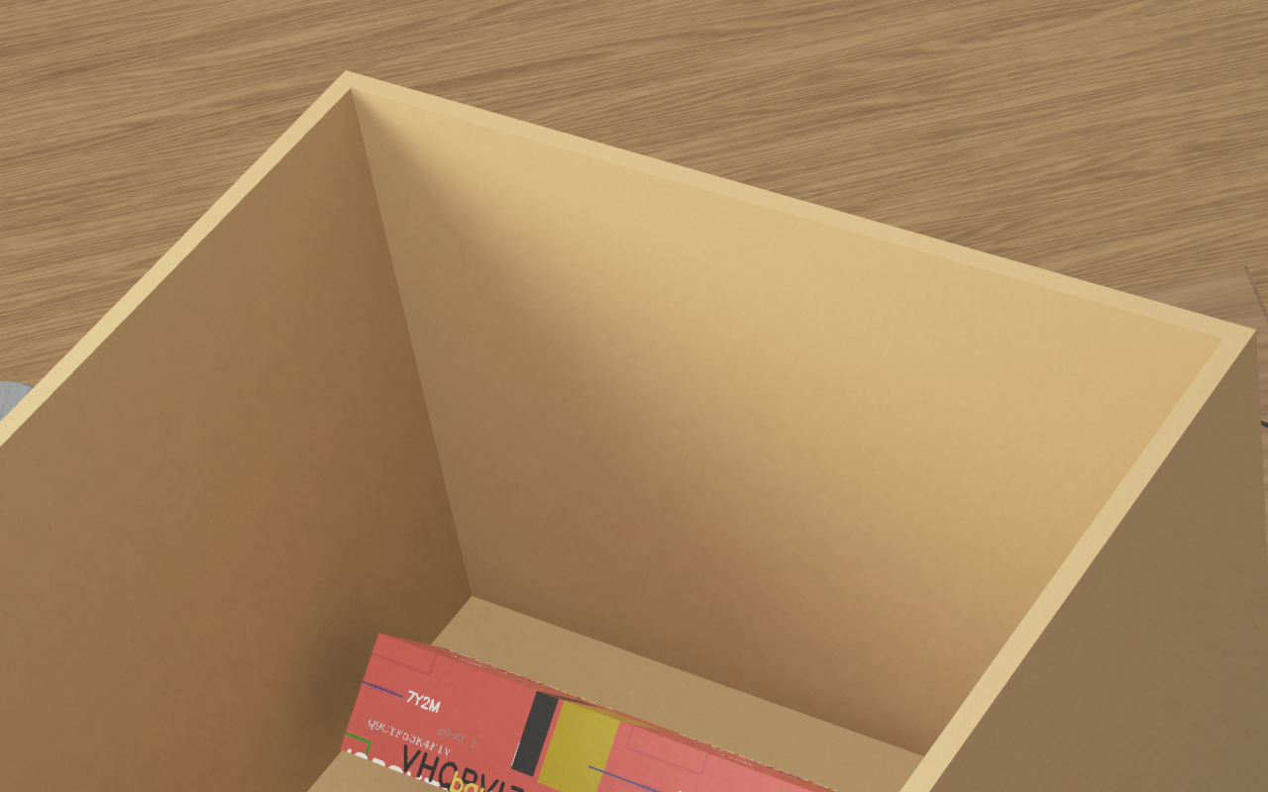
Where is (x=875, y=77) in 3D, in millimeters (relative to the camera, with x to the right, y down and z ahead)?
(173, -228, 2862)

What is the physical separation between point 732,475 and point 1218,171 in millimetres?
1570

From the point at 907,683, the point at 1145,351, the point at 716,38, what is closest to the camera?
the point at 1145,351

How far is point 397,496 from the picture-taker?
1.282 metres

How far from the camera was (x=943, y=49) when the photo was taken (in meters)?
2.875

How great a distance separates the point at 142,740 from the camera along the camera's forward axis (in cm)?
119.5

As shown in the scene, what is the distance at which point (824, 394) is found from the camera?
1167 mm

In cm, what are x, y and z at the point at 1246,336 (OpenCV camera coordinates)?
(16.2, -1.6, 105.9)

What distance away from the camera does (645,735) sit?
1202 mm

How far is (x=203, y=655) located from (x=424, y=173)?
161 millimetres

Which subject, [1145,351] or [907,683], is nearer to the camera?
[1145,351]

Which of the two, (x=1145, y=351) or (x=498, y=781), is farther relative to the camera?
(x=498, y=781)

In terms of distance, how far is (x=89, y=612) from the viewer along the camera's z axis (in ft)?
3.787

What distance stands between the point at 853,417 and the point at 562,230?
0.103 m

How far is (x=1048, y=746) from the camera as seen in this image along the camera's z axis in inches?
39.94

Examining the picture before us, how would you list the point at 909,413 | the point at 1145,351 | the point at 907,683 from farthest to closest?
the point at 907,683, the point at 909,413, the point at 1145,351

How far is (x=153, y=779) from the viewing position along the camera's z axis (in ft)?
3.956

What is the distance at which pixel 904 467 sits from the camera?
1.169m

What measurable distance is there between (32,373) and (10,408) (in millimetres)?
1526

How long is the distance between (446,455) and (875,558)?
163 mm

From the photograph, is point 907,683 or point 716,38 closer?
point 907,683

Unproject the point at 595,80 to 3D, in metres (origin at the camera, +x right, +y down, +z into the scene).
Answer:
(-0.028, -0.229, 2.906)

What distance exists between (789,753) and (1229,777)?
0.174m
